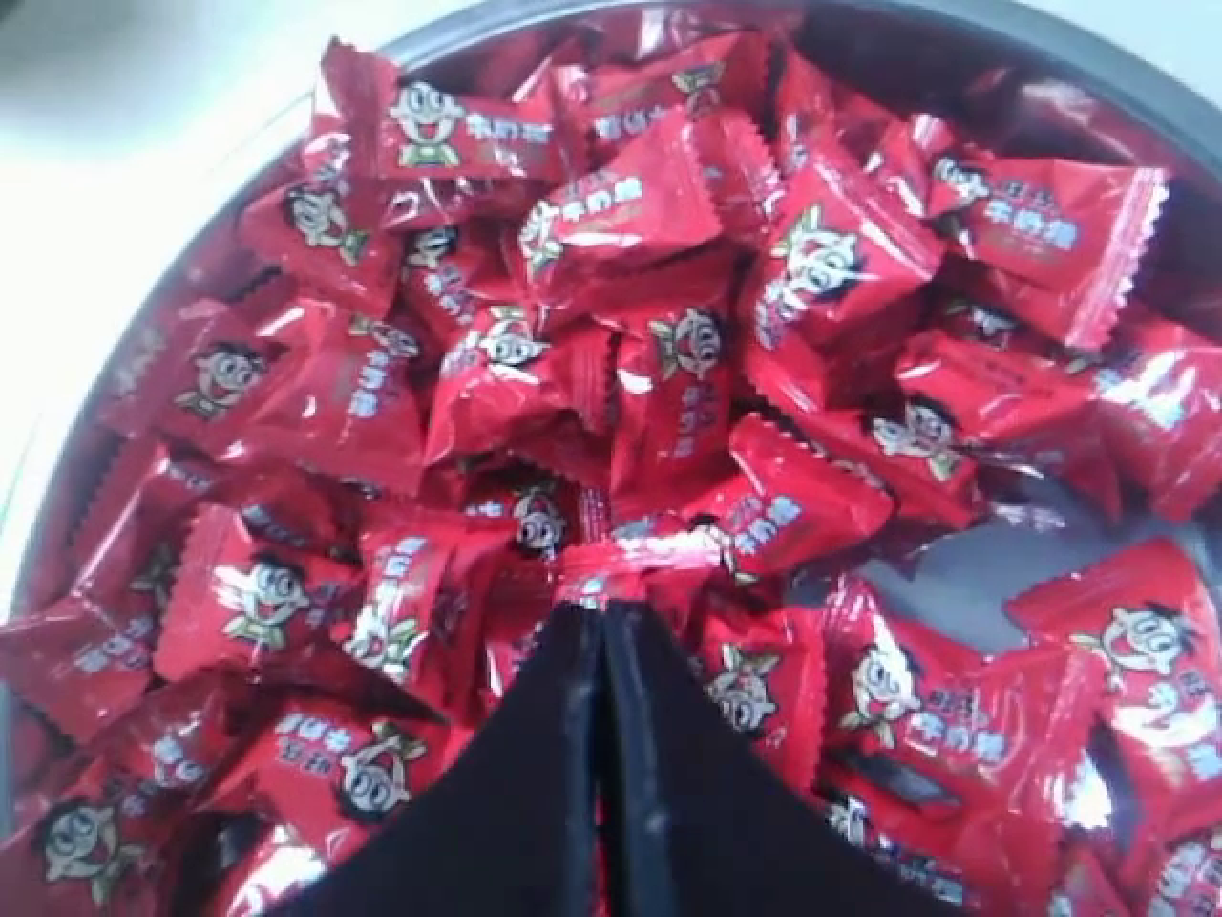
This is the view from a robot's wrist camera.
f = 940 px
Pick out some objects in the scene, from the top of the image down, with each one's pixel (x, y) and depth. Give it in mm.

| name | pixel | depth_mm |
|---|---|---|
| round metal bowl | [1045, 85] | 154 |
| red wrapped candy | [617, 104] | 171 |
| red wrapped candy | [652, 203] | 156 |
| red wrapped candy | [1077, 232] | 151 |
| red wrapped candy | [327, 234] | 177 |
| red wrapped candy | [841, 249] | 150 |
| red wrapped candy | [449, 274] | 180 |
| red wrapped candy | [210, 373] | 179 |
| red wrapped candy | [501, 383] | 162 |
| red wrapped candy | [1156, 386] | 149 |
| red wrapped candy | [348, 407] | 166 |
| red wrapped candy | [789, 505] | 152 |
| red wrapped candy | [430, 574] | 160 |
| red wrapped candy | [241, 598] | 161 |
| red wrapped candy | [1144, 610] | 152 |
| red wrapped candy | [81, 661] | 163 |
| red wrapped candy | [764, 675] | 156 |
| red wrapped candy | [1009, 728] | 148 |
| red wrapped candy | [331, 772] | 156 |

